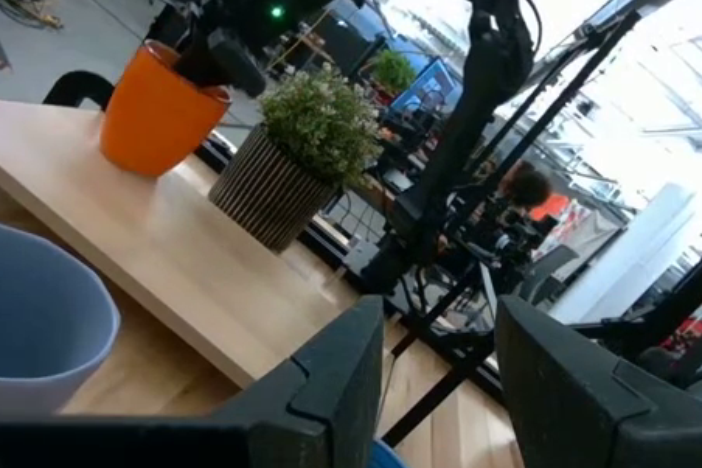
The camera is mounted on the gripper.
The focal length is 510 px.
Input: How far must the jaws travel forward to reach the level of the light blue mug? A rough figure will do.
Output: 9 centimetres
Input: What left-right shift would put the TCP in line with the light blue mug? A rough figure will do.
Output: left 18 centimetres
